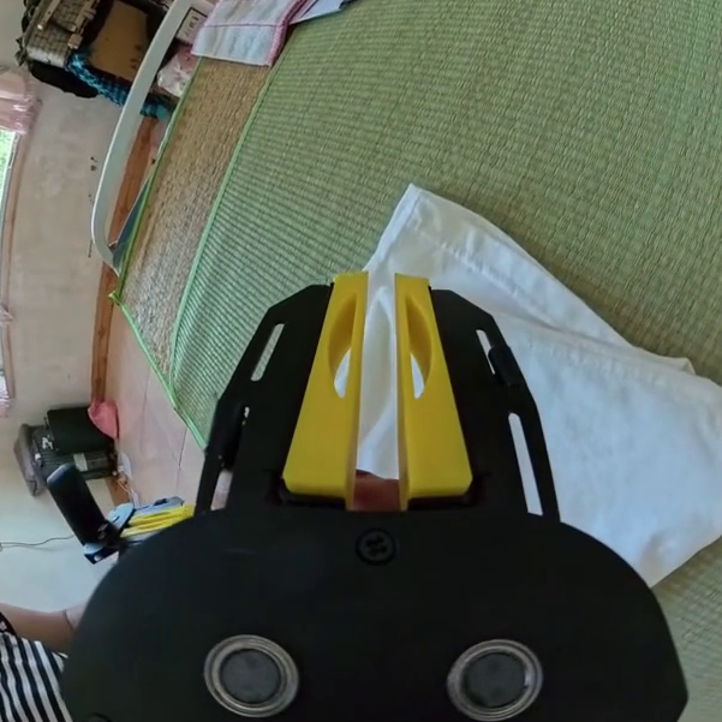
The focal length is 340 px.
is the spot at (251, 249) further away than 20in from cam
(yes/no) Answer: no
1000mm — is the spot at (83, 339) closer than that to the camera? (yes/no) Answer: no
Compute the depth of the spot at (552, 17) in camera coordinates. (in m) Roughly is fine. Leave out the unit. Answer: 0.13
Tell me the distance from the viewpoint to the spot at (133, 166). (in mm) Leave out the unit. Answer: 1725
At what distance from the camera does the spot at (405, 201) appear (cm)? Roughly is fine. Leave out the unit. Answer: 20
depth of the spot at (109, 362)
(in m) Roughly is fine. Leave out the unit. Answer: 2.35
